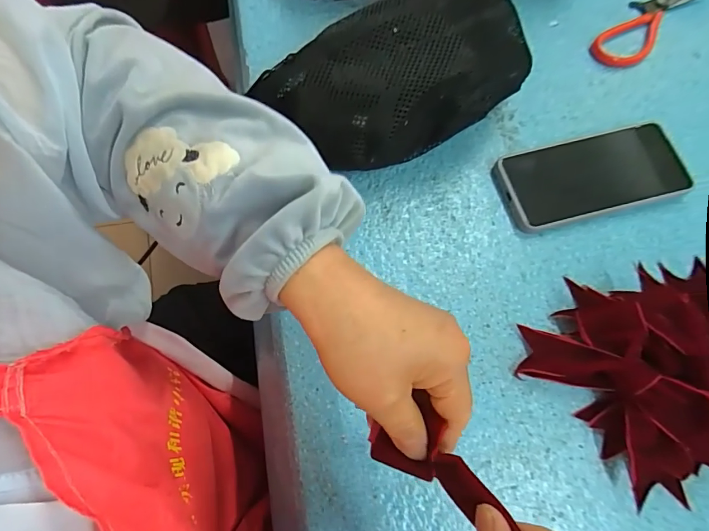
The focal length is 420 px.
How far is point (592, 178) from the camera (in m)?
0.384
